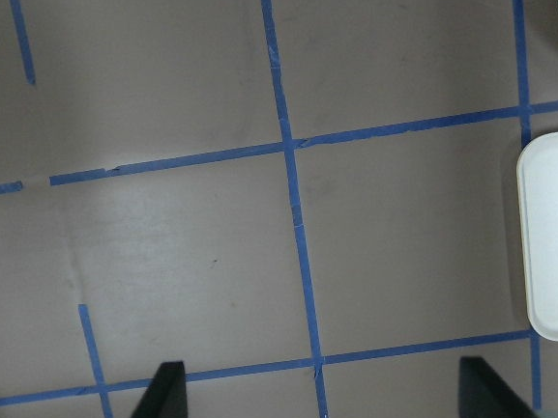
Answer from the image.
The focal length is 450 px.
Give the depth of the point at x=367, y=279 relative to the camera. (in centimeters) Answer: 48.0 cm.
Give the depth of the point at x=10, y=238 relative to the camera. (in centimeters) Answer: 48.4 cm.
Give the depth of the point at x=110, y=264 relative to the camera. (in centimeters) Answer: 48.5 cm.
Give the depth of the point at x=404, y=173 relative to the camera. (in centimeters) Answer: 45.7 cm.
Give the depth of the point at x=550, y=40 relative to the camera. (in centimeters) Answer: 42.8 cm.
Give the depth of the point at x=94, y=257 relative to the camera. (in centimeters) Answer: 48.4 cm.
